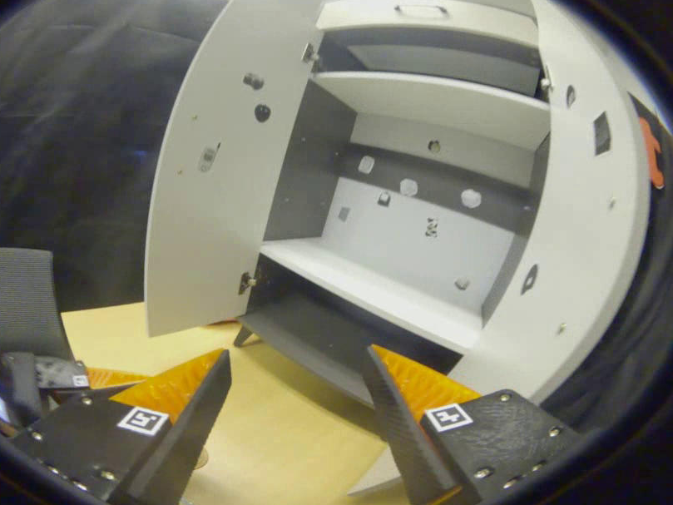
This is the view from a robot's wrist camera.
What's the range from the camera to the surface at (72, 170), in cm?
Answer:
It's roughly 36.3 centimetres from the lens.
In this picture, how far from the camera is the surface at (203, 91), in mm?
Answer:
About 276 millimetres.
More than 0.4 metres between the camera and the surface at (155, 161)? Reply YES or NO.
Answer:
YES
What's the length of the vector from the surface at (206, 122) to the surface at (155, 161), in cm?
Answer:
It's about 41.3 centimetres.
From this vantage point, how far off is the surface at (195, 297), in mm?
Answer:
About 430 millimetres.
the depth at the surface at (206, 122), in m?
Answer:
About 0.309 metres.
